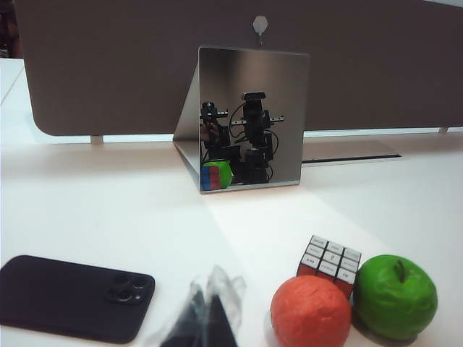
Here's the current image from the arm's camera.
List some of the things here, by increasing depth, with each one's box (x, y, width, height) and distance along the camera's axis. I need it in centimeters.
red ball: [271, 275, 80, 72], 28.2 cm
green apple: [353, 254, 85, 86], 31.2 cm
black smartphone: [0, 255, 155, 88], 32.5 cm
rubik's cube: [297, 236, 64, 62], 35.4 cm
dark gray panel: [199, 47, 111, 139], 51.5 cm
rubik's cube: [200, 166, 21, 24], 54.3 cm
rectangular mirror: [174, 47, 135, 145], 54.7 cm
dark gray panel: [16, 0, 447, 134], 57.5 cm

